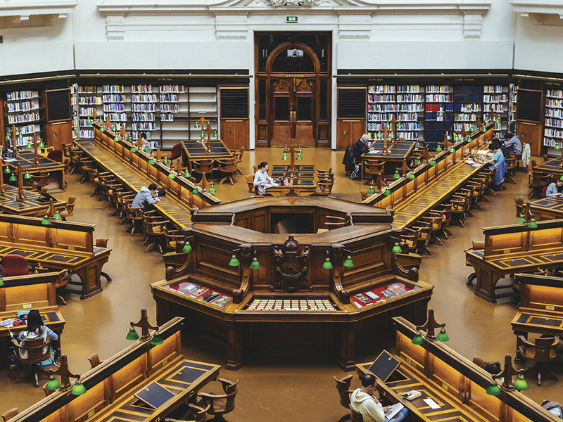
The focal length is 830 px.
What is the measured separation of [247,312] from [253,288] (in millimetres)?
672

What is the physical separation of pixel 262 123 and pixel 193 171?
4.87m

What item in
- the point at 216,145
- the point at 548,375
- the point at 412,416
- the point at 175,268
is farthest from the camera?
the point at 216,145

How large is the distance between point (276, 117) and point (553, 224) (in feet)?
37.0

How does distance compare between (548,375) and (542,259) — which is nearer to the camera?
(548,375)

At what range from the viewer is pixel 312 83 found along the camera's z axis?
73.9ft

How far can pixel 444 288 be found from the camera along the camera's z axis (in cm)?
1283

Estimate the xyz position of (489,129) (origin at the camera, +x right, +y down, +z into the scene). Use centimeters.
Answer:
(520, -205, 2058)

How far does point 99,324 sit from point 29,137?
11143 millimetres

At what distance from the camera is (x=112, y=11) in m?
21.8

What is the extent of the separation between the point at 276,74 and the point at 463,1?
17.4 feet

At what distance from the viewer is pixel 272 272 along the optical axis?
10.7 metres

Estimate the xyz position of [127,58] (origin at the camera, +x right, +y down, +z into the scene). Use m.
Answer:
(-4.11, -4.07, 22.08)

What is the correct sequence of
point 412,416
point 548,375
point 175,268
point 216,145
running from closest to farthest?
point 412,416
point 548,375
point 175,268
point 216,145

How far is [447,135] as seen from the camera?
1974cm

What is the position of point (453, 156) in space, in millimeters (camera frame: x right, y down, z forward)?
(3701, -1173, 17710)

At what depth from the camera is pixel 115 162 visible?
59.6ft

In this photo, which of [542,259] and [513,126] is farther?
[513,126]

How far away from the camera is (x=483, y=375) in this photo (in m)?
8.16

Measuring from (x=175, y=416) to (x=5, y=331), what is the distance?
8.95 ft

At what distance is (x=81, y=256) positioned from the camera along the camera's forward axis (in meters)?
12.6

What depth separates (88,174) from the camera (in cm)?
1958

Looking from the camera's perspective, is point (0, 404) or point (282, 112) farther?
point (282, 112)
